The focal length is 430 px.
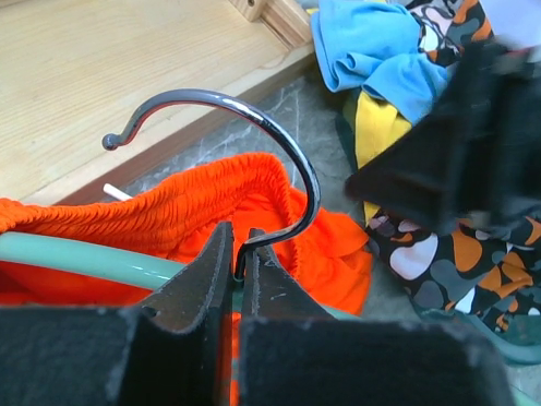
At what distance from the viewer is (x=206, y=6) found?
51.4cm

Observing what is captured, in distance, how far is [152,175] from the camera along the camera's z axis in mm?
398

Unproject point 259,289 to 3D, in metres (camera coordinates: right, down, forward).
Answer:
(-0.002, 0.018, 0.090)

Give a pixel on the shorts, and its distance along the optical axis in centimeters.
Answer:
(177, 212), 28.6 centimeters

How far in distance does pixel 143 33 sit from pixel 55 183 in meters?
0.230

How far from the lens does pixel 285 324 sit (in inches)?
1.33

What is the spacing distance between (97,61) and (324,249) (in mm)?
290

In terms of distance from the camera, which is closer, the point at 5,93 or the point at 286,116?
the point at 5,93

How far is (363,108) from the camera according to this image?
423 millimetres

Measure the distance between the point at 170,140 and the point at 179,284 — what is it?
297 millimetres

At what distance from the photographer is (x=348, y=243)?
371 millimetres

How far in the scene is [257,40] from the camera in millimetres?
524

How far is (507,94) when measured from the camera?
20.4 centimetres

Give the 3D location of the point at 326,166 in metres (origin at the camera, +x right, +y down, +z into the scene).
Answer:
(0.064, -0.042, 0.489)

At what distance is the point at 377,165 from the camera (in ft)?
0.861

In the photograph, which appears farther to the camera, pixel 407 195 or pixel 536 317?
pixel 536 317

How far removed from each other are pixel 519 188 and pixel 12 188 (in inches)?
14.01

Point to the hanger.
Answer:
(89, 260)
